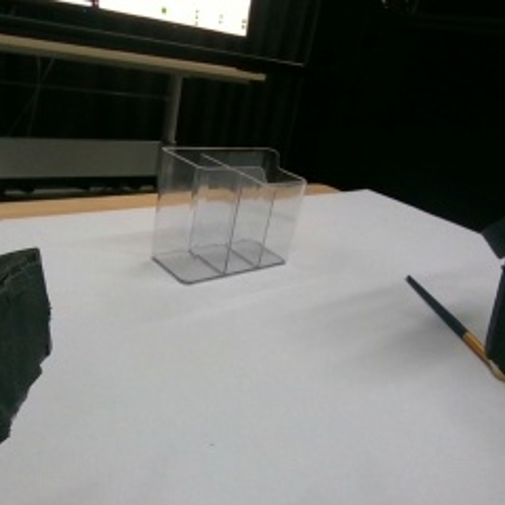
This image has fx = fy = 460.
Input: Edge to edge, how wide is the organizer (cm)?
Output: about 13.3 cm
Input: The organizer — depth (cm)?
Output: about 37.6 cm
